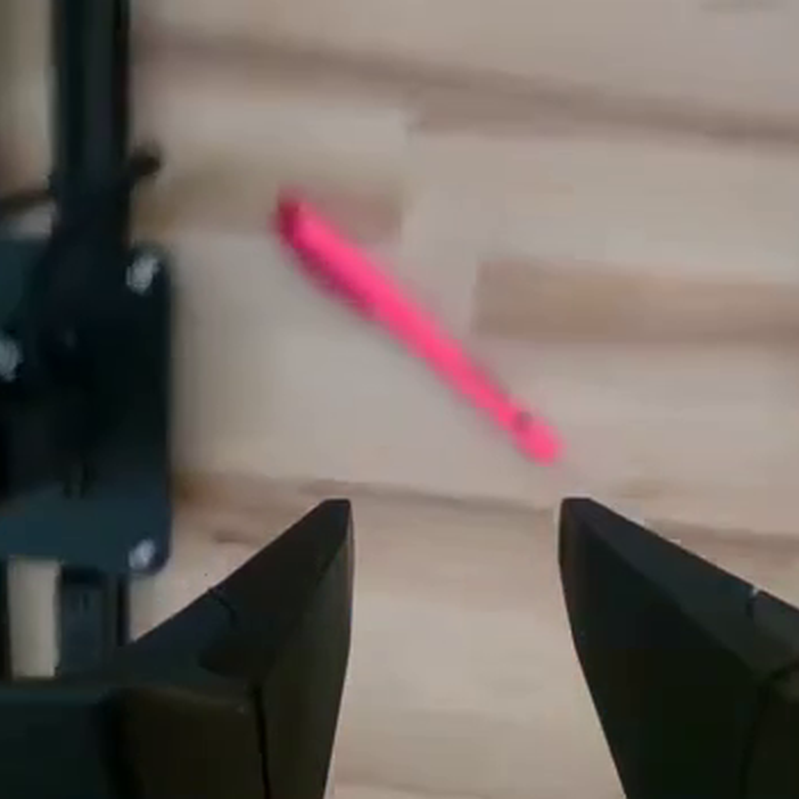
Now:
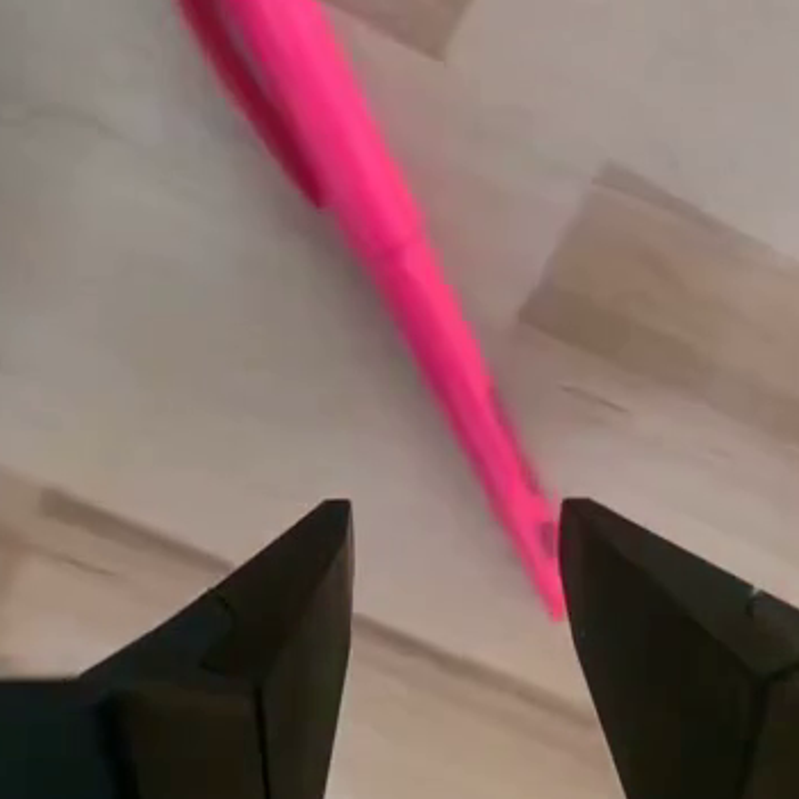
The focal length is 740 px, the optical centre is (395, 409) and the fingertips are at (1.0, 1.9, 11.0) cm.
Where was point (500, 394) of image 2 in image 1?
[478, 368]
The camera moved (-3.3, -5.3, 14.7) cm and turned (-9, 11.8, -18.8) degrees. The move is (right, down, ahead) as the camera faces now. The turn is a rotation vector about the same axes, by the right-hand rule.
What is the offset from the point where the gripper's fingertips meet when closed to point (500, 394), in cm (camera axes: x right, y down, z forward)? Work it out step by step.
Same point in image 1: (478, 368)
Lens distortion: small
With the camera's turn undone = (478, 368) rotated by (9, -11.8, 18.8) degrees = (356, 256)
Shift in x = 356 - 500 = -144 px
Pixels from centre = 356 - 395 = -39 px
Depth = (focal length · move right - pixels from centre · move ahead) / shift = (740 · (-3.3) - (-39) · 14.7) / (-144) = (-2442 - (-573.3)) / (-144) = -1868.7 / (-144) = 13.0 cm
Right of the camera = (x - centre x) · depth / focal length = (500 - 395) · 13.0 / 740 = 1.8 cm
Down from the camera = (y - centre y) · depth / focal length = (394 - 409) · 13.0 / 740 = -0.3 cm
From the fingertips = (right, down, depth) - fingertips = (1.8, -0.3, 13.0) - (1.0, 1.9, 11.0) = (0.8, -2.2, 2.0) cm
Would the fingertips close on that exact spot? no
